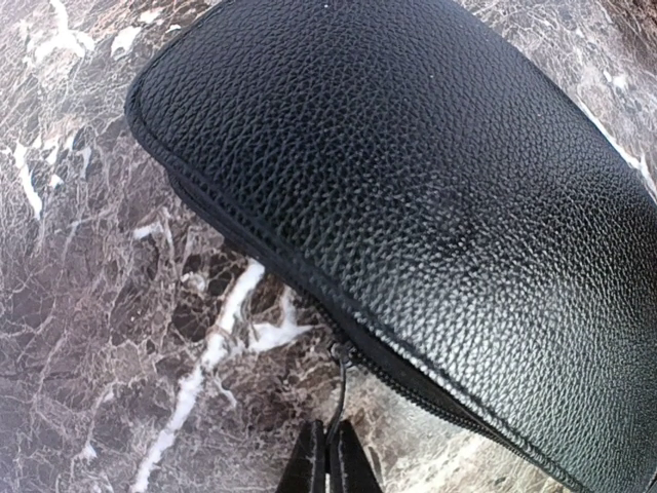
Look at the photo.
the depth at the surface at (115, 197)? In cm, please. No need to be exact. 11
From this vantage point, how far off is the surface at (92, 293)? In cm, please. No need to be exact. 11
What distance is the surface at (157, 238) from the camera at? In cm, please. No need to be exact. 11
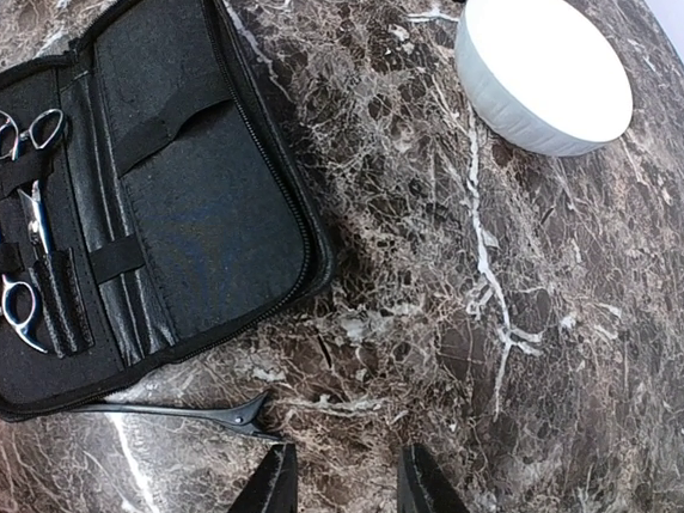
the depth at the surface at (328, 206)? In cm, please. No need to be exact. 22
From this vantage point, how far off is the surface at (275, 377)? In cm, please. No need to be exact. 20
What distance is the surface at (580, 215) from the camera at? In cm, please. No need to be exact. 25
